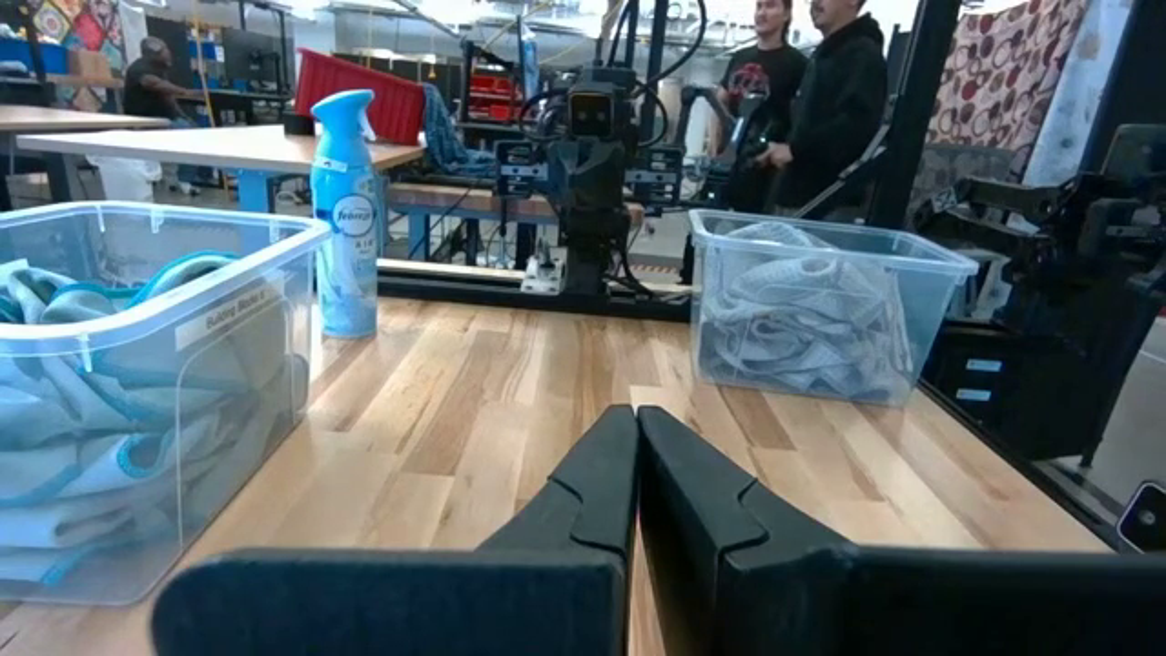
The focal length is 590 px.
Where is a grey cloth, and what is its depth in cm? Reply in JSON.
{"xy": [804, 328], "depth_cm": 57.4}
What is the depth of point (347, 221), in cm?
58.1
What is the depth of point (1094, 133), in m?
2.131
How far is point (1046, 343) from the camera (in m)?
0.787
